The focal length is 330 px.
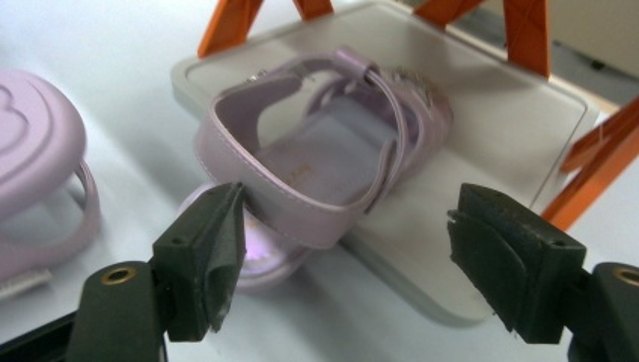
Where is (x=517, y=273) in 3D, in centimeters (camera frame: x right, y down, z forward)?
(4.6, 2.1, 7.5)

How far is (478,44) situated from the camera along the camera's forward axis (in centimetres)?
32.0

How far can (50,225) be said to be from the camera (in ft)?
0.501

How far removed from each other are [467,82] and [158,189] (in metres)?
0.249

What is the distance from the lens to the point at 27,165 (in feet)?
0.322

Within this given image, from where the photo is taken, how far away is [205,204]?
0.084 metres

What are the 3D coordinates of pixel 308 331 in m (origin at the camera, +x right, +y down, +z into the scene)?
(-0.004, 0.064, 0.139)

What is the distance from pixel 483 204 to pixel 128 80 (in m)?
0.234

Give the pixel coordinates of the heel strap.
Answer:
[302,198]

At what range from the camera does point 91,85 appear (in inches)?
8.52

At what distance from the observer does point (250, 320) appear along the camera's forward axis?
5.46 inches

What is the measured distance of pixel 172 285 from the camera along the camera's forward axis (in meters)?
0.067

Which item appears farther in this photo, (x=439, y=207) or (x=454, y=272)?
(x=439, y=207)

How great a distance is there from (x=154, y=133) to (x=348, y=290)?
146mm

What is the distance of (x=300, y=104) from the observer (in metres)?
0.220

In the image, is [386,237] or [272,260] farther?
[386,237]

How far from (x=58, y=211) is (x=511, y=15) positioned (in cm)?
35.6

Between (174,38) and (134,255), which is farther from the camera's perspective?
(174,38)
